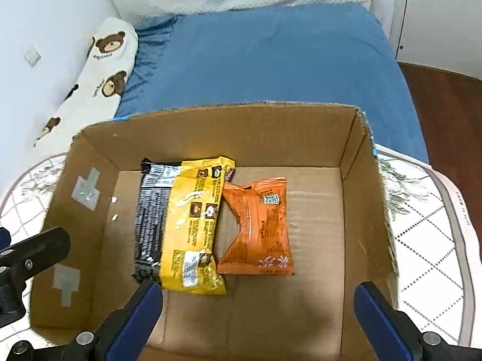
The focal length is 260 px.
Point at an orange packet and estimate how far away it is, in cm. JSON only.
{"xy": [262, 229], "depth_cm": 26.9}
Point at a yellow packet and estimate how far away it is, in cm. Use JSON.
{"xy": [194, 225], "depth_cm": 27.4}
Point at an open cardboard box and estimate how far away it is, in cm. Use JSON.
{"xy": [364, 162], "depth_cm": 22.7}
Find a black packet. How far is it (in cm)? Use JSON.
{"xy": [148, 221], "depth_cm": 27.7}
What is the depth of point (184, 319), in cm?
26.8
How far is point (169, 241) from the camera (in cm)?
26.9
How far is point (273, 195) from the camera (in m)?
0.291
